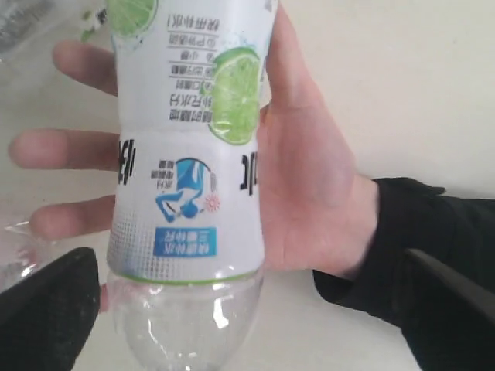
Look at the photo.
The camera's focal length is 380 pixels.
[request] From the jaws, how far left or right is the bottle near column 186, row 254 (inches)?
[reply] Left by 0.7in
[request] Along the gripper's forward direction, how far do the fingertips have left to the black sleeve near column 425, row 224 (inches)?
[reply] 3.3in
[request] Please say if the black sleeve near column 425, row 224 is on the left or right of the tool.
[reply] Right
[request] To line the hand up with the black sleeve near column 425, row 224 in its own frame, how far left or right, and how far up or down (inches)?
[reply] Right by 3.9in, then down by 1.1in
